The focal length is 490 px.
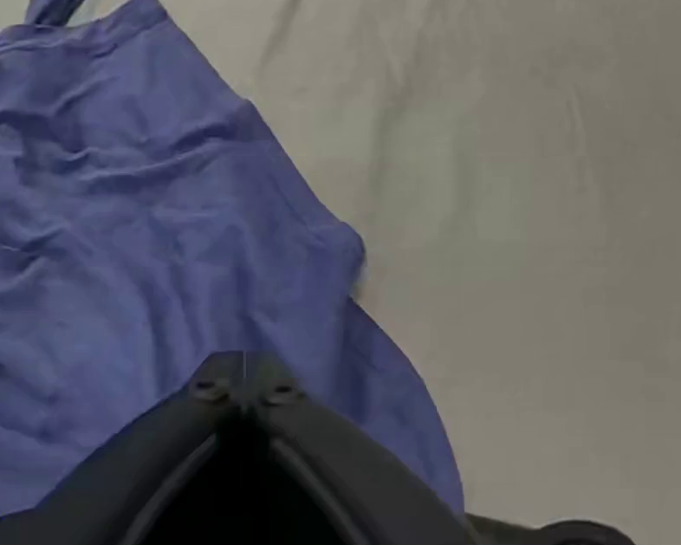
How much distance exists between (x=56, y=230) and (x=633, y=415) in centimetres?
32.5

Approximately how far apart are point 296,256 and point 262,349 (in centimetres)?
5.1

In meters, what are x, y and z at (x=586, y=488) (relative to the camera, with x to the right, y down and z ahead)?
(0.121, 0.109, 0.215)

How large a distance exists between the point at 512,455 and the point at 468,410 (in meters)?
0.031

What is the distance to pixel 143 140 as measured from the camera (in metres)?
0.272

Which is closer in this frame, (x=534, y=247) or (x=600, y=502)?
(x=600, y=502)

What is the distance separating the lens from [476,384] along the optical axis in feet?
0.764

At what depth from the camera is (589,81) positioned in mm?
324

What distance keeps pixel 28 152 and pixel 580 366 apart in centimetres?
34.0

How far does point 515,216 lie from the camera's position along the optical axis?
10.71 inches

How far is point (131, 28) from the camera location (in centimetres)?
31.4

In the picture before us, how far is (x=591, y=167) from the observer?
29.0 cm

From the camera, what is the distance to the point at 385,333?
24.0 centimetres

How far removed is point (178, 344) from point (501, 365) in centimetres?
15.5

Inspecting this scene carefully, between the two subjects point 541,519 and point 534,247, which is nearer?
point 541,519

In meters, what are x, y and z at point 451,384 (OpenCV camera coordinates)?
(0.053, 0.054, 0.232)

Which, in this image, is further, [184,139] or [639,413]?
[184,139]

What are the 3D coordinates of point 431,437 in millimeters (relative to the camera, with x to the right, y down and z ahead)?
(43, 76, 221)

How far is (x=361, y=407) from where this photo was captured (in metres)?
0.225

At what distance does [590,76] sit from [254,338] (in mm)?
304

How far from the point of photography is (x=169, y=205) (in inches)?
10.10
